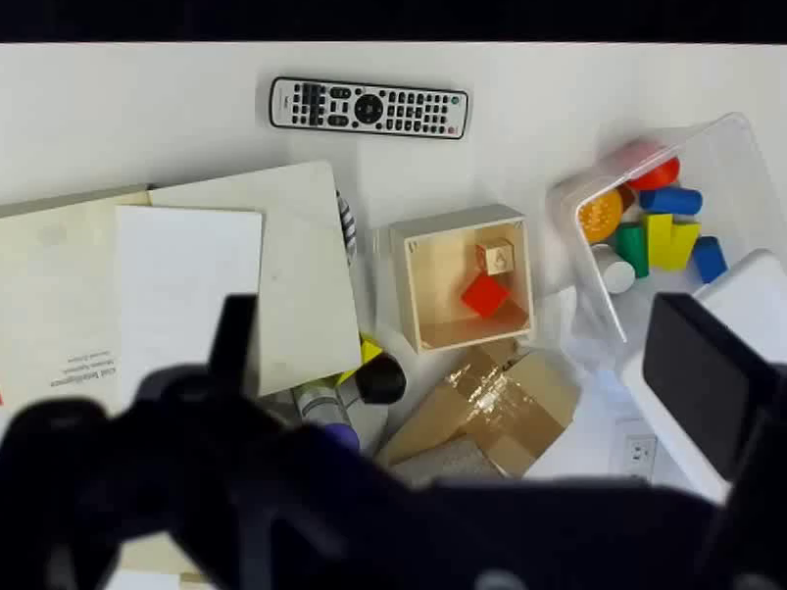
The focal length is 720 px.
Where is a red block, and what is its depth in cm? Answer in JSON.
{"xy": [486, 294], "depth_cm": 78.9}
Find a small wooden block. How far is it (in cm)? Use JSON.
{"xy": [494, 253], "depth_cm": 77.8}
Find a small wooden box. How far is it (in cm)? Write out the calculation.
Location: (433, 240)
Opposite edges: (454, 212), (471, 343)
Apparent size = √((471 - 454)² + (343 - 212)²) = 132 px
Actual size ≈ 14.3 cm
Depth = focal length · actual size / apparent size = 720 · 14.3 / 132 = 78.0 cm
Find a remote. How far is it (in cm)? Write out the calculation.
Location: (333, 106)
Opposite edges: (269, 101), (466, 116)
Apparent size = √((466 - 269)² + (116 - 101)²) = 198 px
Actual size ≈ 20.5 cm
Depth = focal length · actual size / apparent size = 720 · 20.5 / 198 = 74.5 cm
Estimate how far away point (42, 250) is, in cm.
68.9
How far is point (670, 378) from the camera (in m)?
0.15
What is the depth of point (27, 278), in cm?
69.3
